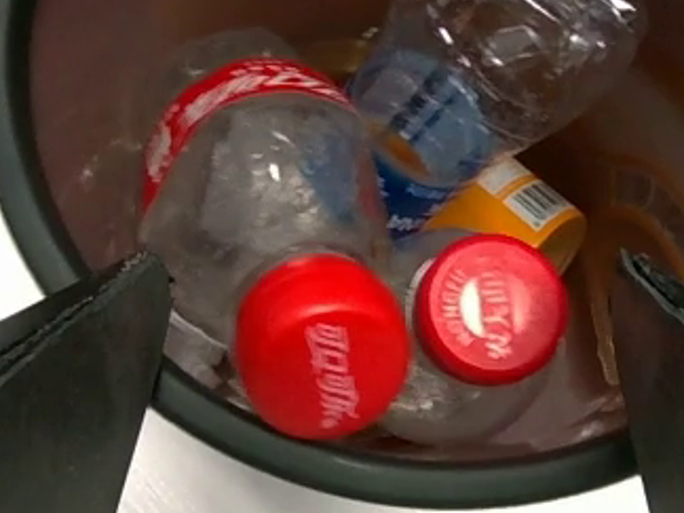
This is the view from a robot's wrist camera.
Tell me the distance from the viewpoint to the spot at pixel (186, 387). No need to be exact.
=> Close to 15cm.
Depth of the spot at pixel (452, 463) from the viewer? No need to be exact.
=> It's 15cm away.
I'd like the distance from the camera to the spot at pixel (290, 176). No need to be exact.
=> The depth is 16cm.
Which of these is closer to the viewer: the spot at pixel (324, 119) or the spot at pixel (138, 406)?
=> That would be the spot at pixel (138, 406).
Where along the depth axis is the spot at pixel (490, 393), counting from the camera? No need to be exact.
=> Around 17cm.
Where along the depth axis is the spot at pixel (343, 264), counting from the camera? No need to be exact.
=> Around 15cm.
